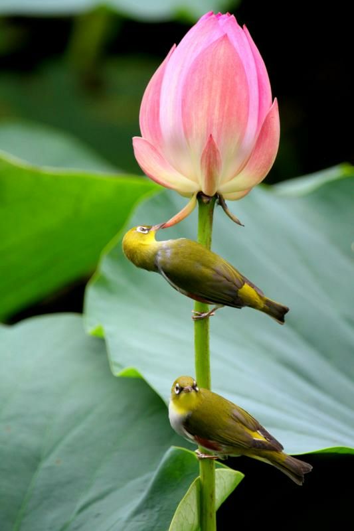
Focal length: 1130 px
* **depth to the lotus flower bud:** 65 centimeters
* **the spot at 210,156 distance from lens:** 64 centimeters
* **the bird @ 196,273 depth:** 63 centimeters
* **distance camera to the spot at 224,66:** 65 centimeters
* **the spot at 156,111 distance to camera:** 66 centimeters
* **depth reading for the spot at 210,169:** 64 centimeters
